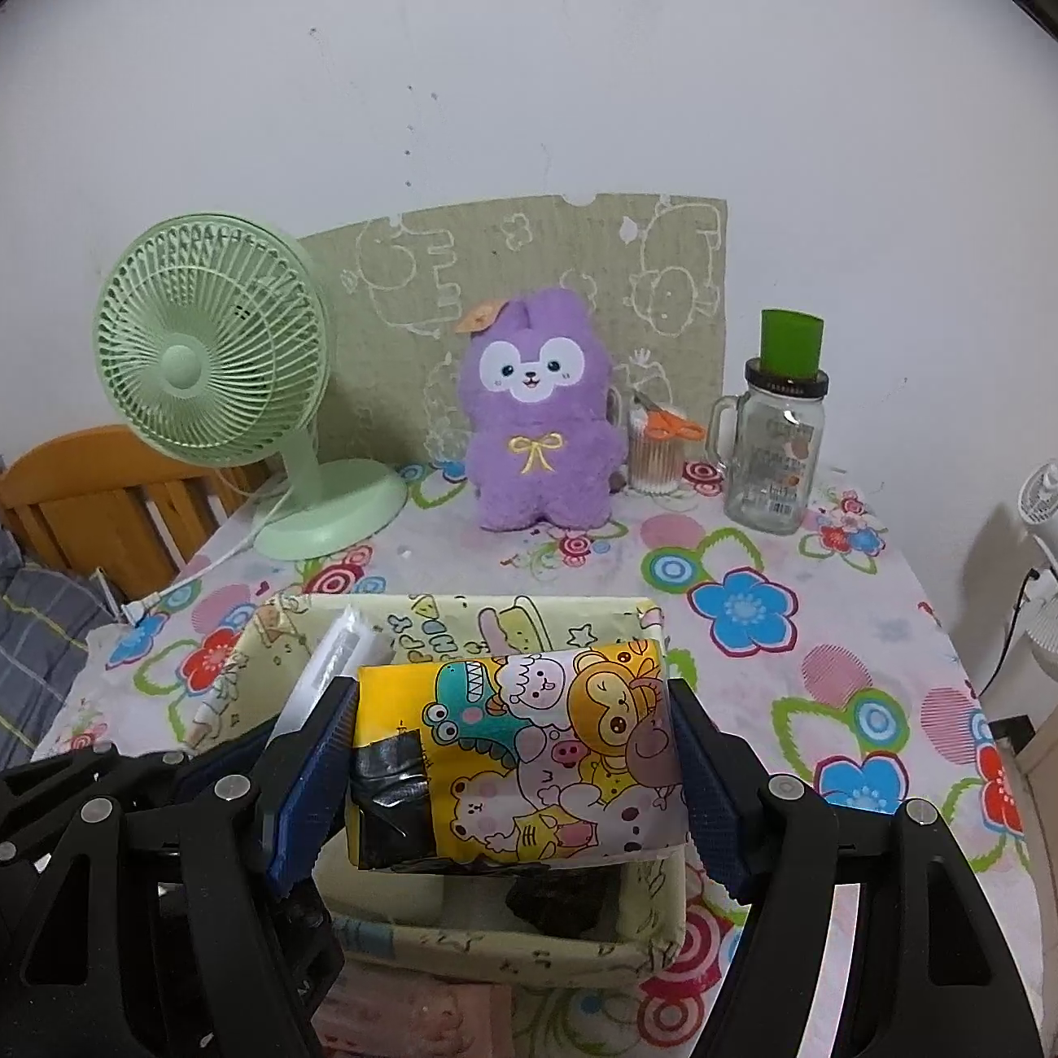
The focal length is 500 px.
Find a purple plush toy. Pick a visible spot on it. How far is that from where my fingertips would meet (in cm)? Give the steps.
Where the fingertips would meet: at (513, 695), depth ≈ 12.9 cm
Purple plush toy: at (534, 376), depth ≈ 39.9 cm
Forward = object depth - fingertip depth = 39.9 - 12.9 = 27.0 cm
Right of the fingertips ≈ 1.9 cm
Down from the fingertips ≈ -18.7 cm
Straight-line distance = √(forward² + right² + down²) = √(27.0² + 1.9² + (-18.7)²) = 32.9 cm
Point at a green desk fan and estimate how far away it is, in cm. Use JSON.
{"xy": [212, 328], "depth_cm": 27.5}
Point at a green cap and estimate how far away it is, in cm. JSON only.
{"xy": [791, 336], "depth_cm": 30.7}
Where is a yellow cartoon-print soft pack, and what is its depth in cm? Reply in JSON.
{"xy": [547, 754], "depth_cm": 10.1}
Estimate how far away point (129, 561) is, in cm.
74.1
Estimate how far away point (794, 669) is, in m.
0.282
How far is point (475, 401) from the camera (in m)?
0.424
